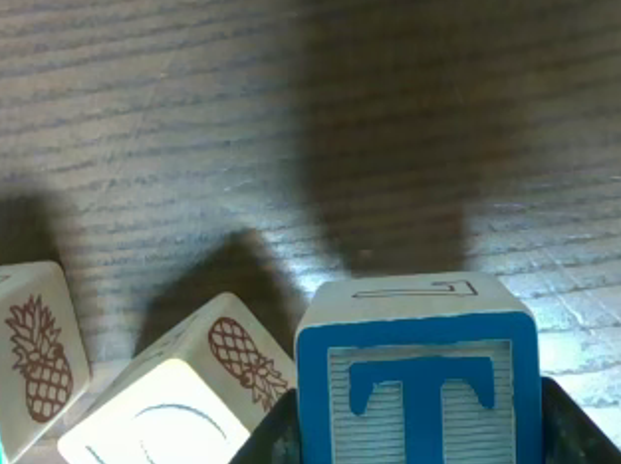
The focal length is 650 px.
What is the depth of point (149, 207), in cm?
13.0
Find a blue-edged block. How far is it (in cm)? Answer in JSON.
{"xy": [417, 346], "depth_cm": 8.0}
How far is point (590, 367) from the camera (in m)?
0.135
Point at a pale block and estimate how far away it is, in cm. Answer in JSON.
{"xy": [157, 439], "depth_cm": 10.8}
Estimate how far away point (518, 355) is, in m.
0.081
